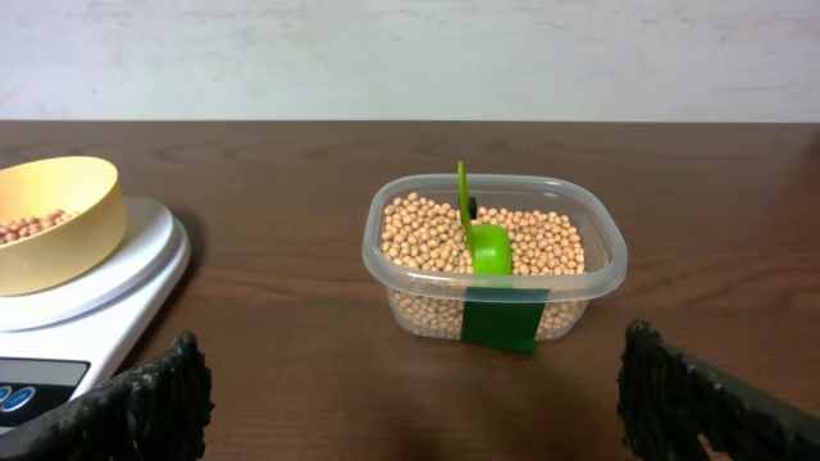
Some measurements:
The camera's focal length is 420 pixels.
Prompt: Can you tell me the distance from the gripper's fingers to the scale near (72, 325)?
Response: 276 millimeters

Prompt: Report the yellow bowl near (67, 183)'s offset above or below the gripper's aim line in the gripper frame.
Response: down by 31 millimeters

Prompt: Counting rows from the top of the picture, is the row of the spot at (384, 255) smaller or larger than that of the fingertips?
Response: smaller

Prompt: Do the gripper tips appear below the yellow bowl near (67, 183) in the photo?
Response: yes

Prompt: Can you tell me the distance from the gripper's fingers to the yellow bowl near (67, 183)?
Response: 355 millimeters

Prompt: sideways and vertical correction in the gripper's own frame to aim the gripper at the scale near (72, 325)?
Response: left by 216 millimeters, down by 96 millimeters

